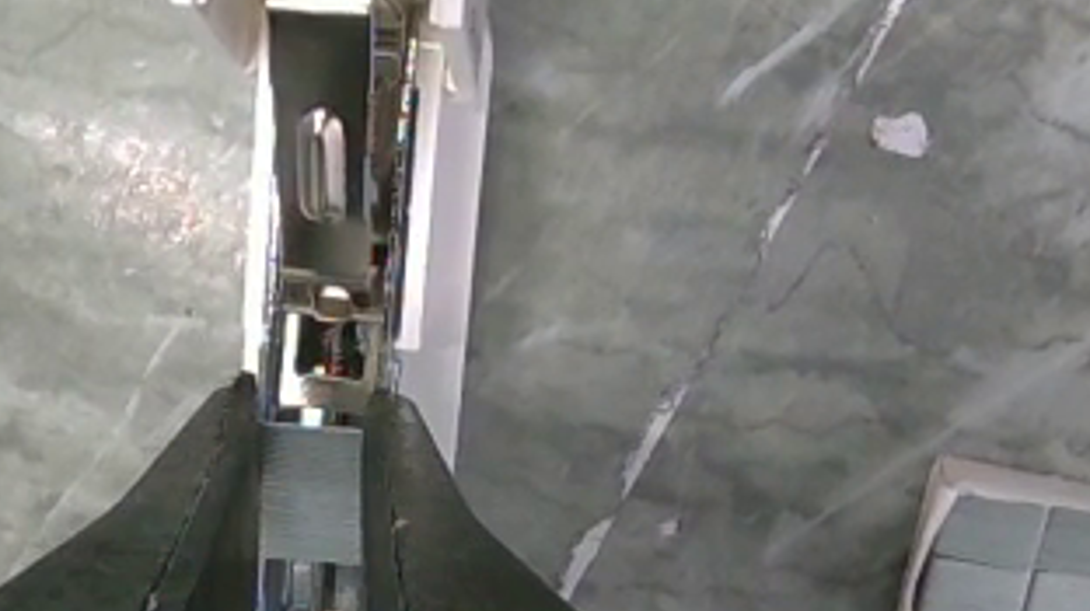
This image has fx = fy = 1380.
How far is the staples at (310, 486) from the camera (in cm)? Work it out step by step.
Real size ~ 1.6 cm
Edge pixels: (310, 427), (310, 563)
Apparent size = 563 - 427 = 136 px
Depth = focal length * real size / apparent size = 1380 * 1.6 / 136 = 16.2 cm
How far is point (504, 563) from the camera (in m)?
0.097
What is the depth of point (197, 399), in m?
0.198
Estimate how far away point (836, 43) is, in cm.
17.4
